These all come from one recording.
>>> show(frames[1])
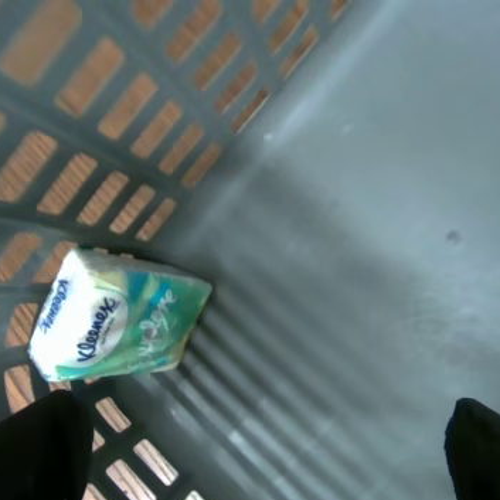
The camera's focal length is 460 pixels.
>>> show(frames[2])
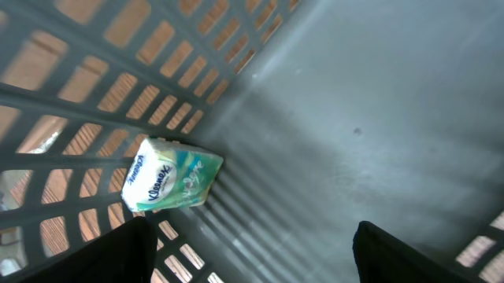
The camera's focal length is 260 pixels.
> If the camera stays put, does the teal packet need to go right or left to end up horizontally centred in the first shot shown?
Right
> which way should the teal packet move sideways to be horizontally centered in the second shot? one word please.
Right
